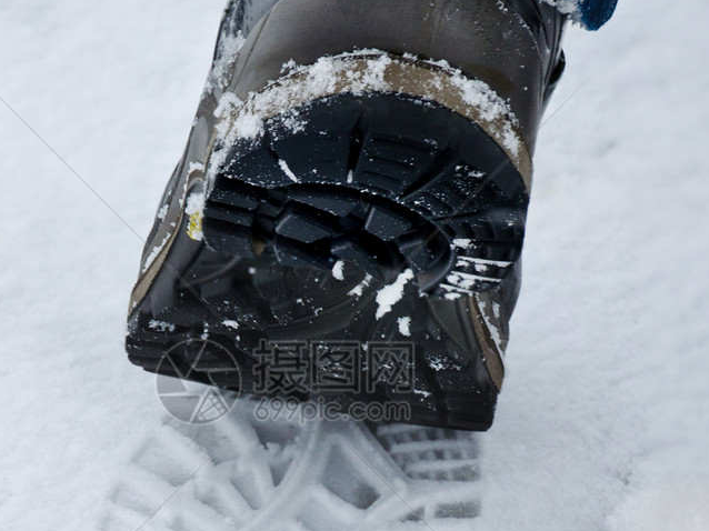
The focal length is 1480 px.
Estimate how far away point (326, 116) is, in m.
0.387
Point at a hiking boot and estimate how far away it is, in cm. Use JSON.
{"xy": [355, 183], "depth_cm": 39.9}
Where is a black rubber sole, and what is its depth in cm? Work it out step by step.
Location: (345, 264)
Endpoints: (128, 349), (523, 198)
Size in the image = √((523 − 128)² + (349 − 198)²) = 423 px
True size ≈ 12.4 cm
Depth = focal length × true size ÷ size in the image = 1480 × 12.4 ÷ 423 = 43.4 cm
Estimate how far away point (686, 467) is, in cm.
51.0
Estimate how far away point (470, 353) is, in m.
0.476
